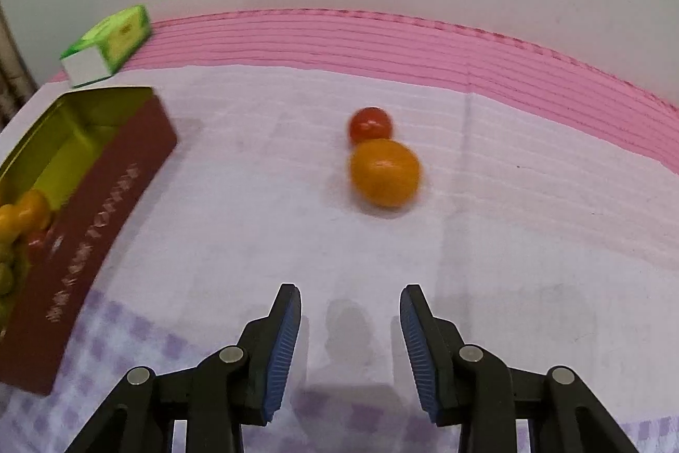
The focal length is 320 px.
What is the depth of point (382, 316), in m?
0.152
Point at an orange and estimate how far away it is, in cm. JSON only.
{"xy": [384, 171], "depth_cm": 16.8}
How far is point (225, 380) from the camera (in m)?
0.067
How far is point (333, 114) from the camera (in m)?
0.239
